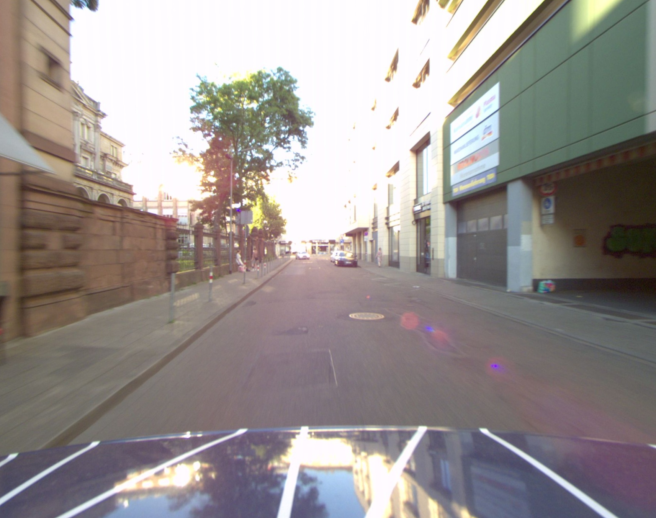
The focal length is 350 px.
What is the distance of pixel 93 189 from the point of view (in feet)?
103

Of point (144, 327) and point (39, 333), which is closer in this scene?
point (39, 333)

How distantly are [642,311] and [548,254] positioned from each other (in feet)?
11.5

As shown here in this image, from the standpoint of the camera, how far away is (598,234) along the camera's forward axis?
12.8 m

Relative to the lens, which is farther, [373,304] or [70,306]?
[373,304]

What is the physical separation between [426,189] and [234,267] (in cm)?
1291

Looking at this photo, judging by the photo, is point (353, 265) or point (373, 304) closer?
point (373, 304)

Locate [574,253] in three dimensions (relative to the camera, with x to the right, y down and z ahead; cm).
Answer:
(851, -22, 1277)

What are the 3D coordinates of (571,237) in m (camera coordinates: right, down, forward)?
(8.37, -0.77, 12.72)

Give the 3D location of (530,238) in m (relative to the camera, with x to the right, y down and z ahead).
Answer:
(6.82, -0.71, 12.37)

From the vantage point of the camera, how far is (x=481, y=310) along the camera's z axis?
33.8 ft

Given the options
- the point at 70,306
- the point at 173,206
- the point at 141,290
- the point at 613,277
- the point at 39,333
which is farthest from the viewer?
the point at 173,206

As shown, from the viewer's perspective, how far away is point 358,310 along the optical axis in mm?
9821

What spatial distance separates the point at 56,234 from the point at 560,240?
1463 centimetres

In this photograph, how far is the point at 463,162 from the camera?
16436mm

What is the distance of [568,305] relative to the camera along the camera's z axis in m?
10.3

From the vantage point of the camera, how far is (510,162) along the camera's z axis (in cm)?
1285

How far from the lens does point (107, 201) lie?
34.7m

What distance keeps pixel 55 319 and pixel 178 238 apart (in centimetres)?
605

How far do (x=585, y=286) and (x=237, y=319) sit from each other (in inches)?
472

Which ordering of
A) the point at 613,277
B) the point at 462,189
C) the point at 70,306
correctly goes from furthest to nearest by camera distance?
the point at 462,189 → the point at 613,277 → the point at 70,306

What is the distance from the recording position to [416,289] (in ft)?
50.3

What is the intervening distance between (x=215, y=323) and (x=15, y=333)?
356cm
